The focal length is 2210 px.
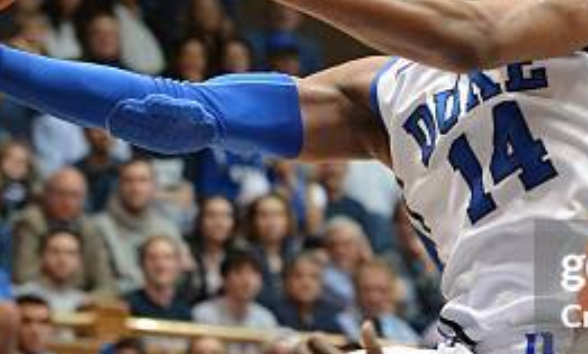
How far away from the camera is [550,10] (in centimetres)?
418

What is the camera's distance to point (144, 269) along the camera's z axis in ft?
29.2

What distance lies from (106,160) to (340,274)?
3.61ft

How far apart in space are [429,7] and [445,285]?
27.2 inches

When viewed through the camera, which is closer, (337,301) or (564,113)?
(564,113)

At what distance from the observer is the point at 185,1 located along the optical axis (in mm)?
10563

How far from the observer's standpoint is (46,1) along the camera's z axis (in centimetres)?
987

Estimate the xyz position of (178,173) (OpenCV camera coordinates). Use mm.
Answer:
(-502, -15, 9650)

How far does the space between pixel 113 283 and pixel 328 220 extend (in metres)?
1.26

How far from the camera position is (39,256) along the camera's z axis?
8.68m

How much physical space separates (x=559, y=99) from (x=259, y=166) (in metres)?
5.38

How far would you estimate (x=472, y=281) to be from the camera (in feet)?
14.3

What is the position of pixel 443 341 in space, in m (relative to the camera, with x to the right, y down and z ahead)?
(0.30, 0.33, 4.39)

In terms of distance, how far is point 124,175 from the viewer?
9.05 metres

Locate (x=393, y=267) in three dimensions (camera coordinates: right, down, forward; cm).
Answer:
(44, 40, 980)

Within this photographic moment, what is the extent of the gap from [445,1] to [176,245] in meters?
5.06

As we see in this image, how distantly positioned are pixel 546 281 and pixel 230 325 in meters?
4.79

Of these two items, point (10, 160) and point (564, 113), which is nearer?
point (564, 113)

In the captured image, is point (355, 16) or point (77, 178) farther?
point (77, 178)

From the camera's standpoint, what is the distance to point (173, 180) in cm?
960

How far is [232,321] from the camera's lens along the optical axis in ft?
29.5
